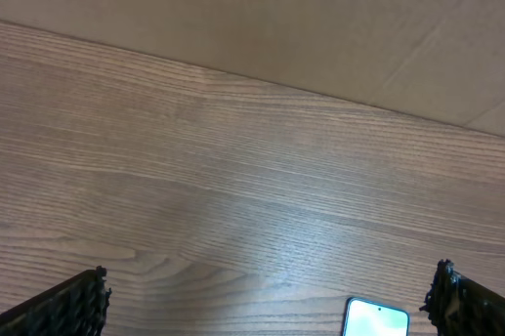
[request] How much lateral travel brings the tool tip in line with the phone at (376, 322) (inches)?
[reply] It comes to 5.5in right.
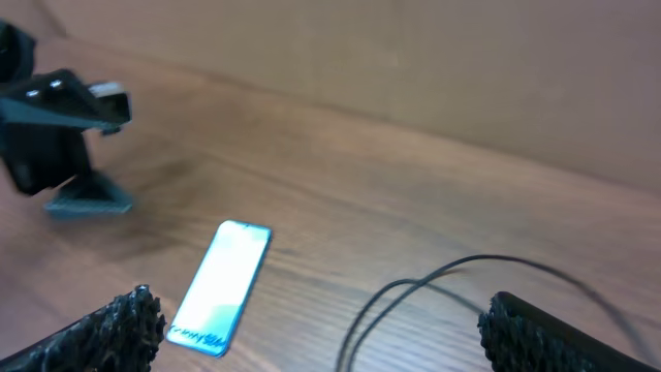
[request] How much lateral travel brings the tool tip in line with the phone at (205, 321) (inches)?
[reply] It comes to 5.6in left.
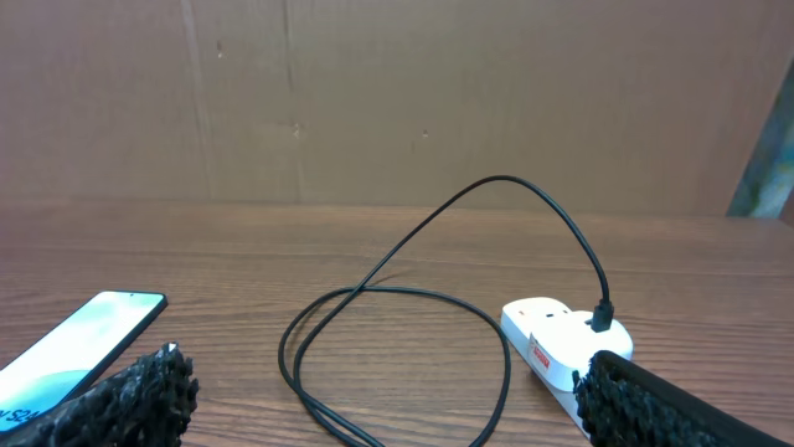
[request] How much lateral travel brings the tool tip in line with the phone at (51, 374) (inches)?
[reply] It comes to 10.7in left.
